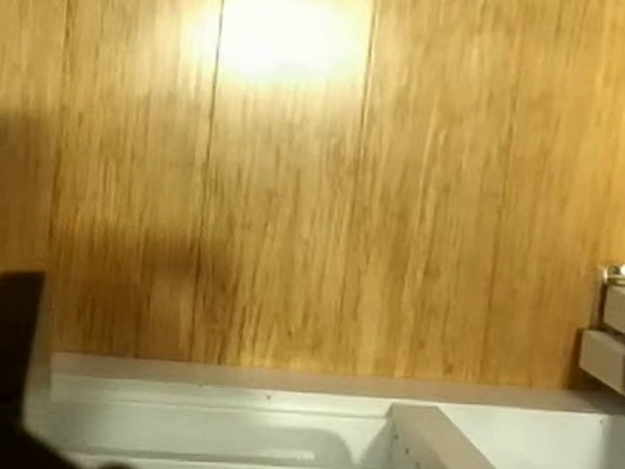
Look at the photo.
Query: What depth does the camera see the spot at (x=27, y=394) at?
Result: 12.4 centimeters
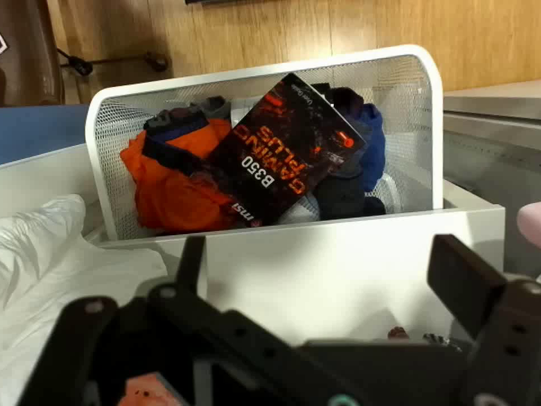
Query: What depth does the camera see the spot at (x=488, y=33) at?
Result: 124.1 centimeters
